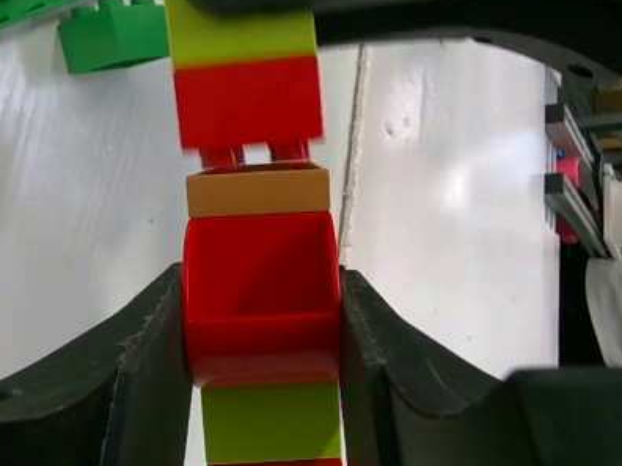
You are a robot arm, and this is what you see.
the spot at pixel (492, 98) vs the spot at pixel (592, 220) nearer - the spot at pixel (492, 98)
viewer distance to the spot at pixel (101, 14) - 21.5 centimetres
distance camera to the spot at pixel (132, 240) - 25.6 centimetres
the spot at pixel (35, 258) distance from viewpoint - 21.8 centimetres
